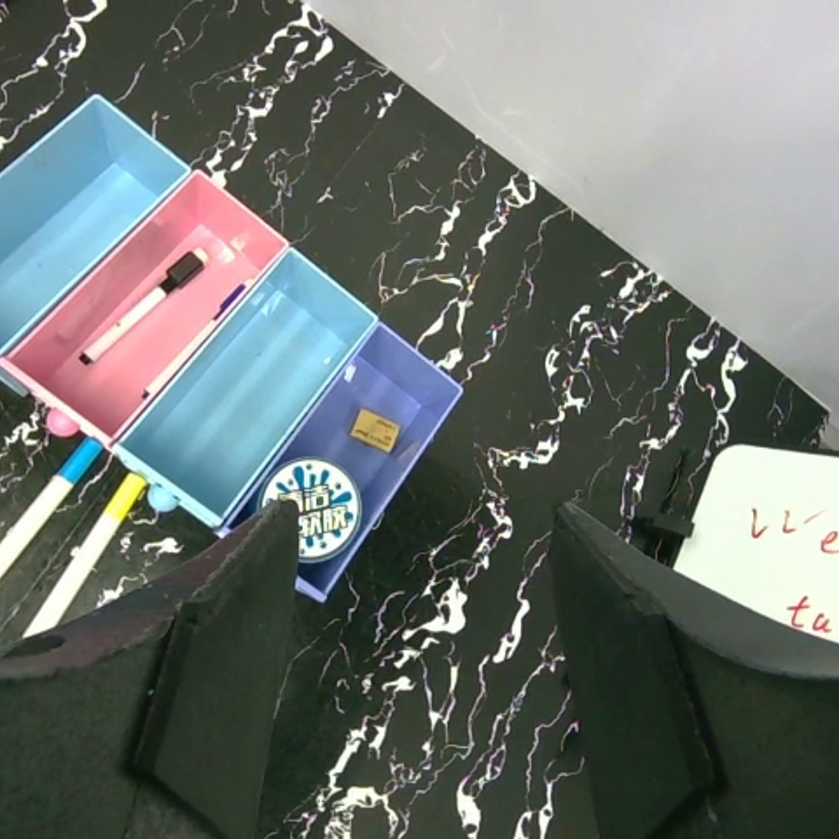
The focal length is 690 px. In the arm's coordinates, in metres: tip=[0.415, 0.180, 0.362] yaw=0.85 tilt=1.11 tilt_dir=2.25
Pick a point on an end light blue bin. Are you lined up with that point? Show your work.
End light blue bin: at (2, 261)
Spot straight below the gripper: (260, 558)
Offset right in the picture ≈ -0.175 m
Offset up in the picture ≈ 0.191 m
Picture right, in the arm's axes = (cos(yaw), sin(yaw)) = (cos(0.85), sin(0.85)) = (0.660, 0.751)
Picture up, in the arm's axes = (-sin(yaw), cos(yaw)) = (-0.751, 0.660)
Move = offset right × picture right + offset up × picture up = -0.175 × (0.660, 0.751) + 0.191 × (-0.751, 0.660) = (-0.259, -0.005) m
Goal = tip + move = (0.415, 0.180) + (-0.259, -0.005) = (0.156, 0.175) m
Length of the move = √((-0.259)² + (-0.005)²) = 0.259 m
Lined up (within 0.02 m)? 0.259 ≥ 0.02, so no
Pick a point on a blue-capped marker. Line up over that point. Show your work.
Blue-capped marker: at (79, 462)
Spot straight below the gripper: (260, 558)
Offset right in the picture ≈ -0.118 m
Offset up in the picture ≈ 0.060 m
Picture right, in the arm's axes = (cos(yaw), sin(yaw)) = (cos(0.85), sin(0.85)) = (0.660, 0.751)
Picture up, in the arm's axes = (-sin(yaw), cos(yaw)) = (-0.751, 0.660)
Move = offset right × picture right + offset up × picture up = -0.118 × (0.660, 0.751) + 0.060 × (-0.751, 0.660) = (-0.123, -0.049) m
Goal = tip + move = (0.415, 0.180) + (-0.123, -0.049) = (0.292, 0.131) m
Length of the move = √((-0.123)² + (-0.049)²) = 0.132 m
Lined up already (within 0.02 m)? 0.132 ≥ 0.02, so no
